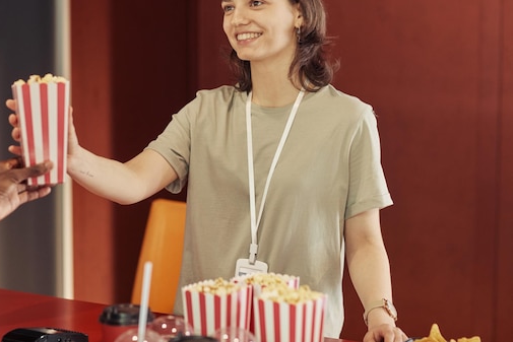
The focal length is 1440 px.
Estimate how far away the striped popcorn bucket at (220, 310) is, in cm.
224.7
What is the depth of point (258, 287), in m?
2.319
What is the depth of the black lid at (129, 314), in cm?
218.6
